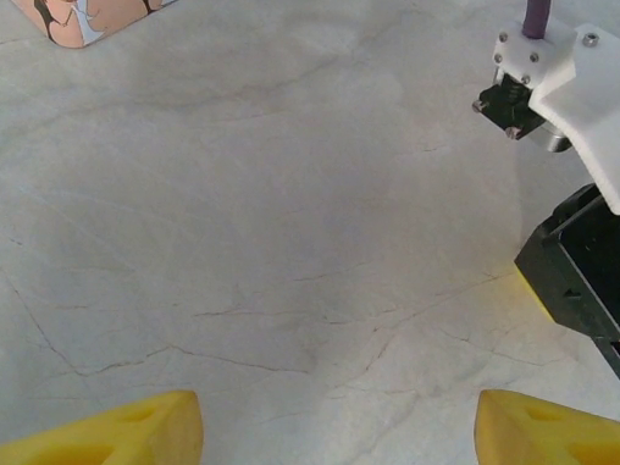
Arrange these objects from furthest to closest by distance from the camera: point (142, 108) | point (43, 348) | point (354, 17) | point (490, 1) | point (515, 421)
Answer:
point (490, 1)
point (354, 17)
point (142, 108)
point (43, 348)
point (515, 421)

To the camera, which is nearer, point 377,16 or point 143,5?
point 143,5

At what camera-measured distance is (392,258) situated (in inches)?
9.51

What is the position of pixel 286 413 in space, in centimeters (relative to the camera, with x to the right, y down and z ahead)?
(-1.0, 7.7, 20.3)

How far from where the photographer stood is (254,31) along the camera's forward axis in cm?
26.9

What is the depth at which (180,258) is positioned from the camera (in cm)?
21.5

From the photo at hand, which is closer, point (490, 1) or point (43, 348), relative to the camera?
point (43, 348)

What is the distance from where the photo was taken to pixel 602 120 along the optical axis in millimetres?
162

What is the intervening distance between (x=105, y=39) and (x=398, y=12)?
0.576 ft

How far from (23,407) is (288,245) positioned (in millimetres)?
122

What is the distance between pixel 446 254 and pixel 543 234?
0.210ft

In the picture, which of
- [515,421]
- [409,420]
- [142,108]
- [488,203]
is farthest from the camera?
[488,203]

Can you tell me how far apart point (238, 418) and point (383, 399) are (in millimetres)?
65

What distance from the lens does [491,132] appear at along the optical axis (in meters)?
0.289

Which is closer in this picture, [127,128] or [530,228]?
[127,128]

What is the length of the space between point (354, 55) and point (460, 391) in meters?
0.195

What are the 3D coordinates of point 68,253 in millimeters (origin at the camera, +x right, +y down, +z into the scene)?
(-100, 9, 204)

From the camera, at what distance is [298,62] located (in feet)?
0.883

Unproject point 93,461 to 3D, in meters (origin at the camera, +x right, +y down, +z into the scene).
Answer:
(-0.032, 0.034, 0.072)

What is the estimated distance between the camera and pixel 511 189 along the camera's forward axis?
27.7 cm

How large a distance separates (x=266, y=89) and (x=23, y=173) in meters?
0.122

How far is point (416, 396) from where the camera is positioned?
0.220 meters

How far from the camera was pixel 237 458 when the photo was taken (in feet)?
0.631
